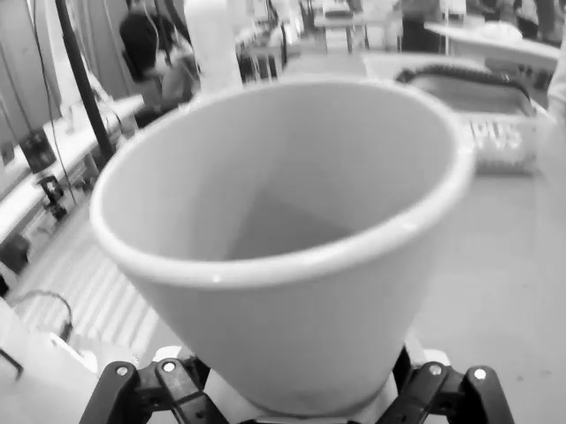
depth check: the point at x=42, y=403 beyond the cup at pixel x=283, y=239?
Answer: Yes.
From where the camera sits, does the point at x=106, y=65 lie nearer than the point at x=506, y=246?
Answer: No.
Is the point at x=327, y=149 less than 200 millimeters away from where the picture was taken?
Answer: Yes.
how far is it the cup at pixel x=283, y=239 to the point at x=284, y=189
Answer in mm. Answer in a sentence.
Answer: A straight line from the cup at pixel x=283, y=239 to the point at x=284, y=189 would be 24 millimeters long.
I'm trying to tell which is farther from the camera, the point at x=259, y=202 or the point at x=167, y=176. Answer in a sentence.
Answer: Between the point at x=259, y=202 and the point at x=167, y=176, the more distant from the lens is the point at x=259, y=202.
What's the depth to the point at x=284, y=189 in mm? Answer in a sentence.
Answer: From the lens, the point at x=284, y=189 is about 115 millimeters away.
